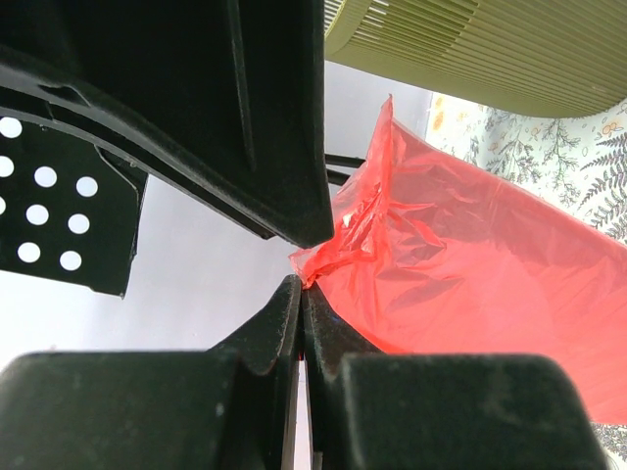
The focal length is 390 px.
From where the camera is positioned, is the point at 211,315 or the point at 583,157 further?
the point at 211,315

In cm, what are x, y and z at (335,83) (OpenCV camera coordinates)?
(5.5, -28.6, 70.9)

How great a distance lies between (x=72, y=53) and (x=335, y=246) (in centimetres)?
10.9

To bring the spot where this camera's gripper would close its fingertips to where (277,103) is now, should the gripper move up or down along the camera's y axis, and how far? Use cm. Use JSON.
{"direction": "up", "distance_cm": 5.6}

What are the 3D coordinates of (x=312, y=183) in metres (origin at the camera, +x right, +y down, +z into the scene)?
(0.002, -0.017, 0.118)

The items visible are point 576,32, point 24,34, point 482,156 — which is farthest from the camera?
point 482,156

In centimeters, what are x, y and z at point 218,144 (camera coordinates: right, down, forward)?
(-2.3, -2.4, 10.0)

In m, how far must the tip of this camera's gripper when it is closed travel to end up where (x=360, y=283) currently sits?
0.035

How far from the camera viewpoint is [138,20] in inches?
3.35

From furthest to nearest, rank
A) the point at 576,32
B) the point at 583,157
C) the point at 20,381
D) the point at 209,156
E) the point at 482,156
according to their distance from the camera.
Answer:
the point at 482,156, the point at 583,157, the point at 576,32, the point at 209,156, the point at 20,381

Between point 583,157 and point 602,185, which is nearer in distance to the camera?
point 602,185

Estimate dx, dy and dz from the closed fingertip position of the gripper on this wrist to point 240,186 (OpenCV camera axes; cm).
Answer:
(-1.6, -3.2, -4.5)

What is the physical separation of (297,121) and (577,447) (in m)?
0.100

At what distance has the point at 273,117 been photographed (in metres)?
0.108

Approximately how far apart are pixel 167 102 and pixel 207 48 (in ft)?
0.057

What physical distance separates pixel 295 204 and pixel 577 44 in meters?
0.360

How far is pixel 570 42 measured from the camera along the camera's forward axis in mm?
330

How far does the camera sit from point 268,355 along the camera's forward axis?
0.074 metres

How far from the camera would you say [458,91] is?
0.411m

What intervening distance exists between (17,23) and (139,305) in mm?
592

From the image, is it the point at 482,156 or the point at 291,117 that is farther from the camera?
the point at 482,156

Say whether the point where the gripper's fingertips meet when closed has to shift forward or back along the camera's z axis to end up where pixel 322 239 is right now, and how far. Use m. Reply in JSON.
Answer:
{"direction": "back", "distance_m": 0.025}

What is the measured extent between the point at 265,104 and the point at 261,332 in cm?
6.1

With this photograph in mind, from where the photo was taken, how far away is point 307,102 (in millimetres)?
111

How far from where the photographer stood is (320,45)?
10.2 cm

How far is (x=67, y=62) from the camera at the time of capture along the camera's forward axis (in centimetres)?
7.2

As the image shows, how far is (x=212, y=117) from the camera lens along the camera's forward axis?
0.098 metres
